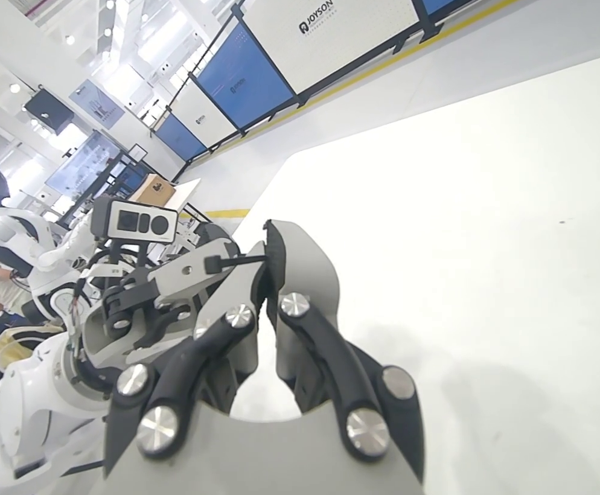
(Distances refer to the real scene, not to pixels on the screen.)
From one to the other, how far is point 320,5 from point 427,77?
1.197m

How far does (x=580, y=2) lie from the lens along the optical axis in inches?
52.32

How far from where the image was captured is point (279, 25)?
246.5cm

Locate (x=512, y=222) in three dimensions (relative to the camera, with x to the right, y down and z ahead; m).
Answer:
(0.199, -0.024, 0.260)

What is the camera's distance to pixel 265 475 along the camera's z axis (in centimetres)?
5.6

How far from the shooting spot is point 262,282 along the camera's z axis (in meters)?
0.109

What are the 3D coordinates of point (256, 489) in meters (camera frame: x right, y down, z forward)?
(-0.009, 0.047, 0.054)

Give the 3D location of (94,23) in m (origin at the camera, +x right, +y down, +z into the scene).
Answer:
(-3.327, -3.629, 4.069)

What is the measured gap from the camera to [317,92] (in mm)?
2978

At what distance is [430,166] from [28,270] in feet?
4.756

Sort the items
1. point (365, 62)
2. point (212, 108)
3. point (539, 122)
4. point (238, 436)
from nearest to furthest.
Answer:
point (238, 436) → point (539, 122) → point (365, 62) → point (212, 108)

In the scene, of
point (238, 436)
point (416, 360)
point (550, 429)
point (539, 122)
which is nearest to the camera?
point (238, 436)

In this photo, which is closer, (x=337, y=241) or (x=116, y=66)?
(x=337, y=241)

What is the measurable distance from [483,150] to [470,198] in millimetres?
73

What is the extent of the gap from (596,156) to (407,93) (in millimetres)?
1978

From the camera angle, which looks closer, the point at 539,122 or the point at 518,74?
the point at 539,122

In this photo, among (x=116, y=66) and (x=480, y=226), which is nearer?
(x=480, y=226)

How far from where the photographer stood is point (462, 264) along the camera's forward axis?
269 mm

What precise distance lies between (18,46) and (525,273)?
15.638 feet

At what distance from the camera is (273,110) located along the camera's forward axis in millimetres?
3407

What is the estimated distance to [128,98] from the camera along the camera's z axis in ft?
15.150

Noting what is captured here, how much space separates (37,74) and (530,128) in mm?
4716

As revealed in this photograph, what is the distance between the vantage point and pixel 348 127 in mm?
2144
